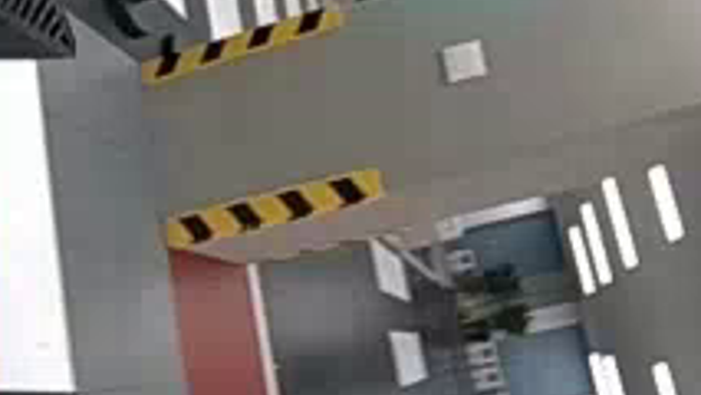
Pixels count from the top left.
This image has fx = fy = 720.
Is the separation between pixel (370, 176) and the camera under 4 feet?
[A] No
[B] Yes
[A]
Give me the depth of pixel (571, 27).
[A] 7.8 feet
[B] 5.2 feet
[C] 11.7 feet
[A]
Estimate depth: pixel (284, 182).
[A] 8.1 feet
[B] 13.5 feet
[A]
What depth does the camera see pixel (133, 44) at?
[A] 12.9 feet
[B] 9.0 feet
[B]
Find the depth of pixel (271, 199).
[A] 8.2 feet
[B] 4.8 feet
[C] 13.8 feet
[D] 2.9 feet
[A]
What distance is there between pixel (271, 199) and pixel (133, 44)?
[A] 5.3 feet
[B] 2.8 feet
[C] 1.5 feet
[B]
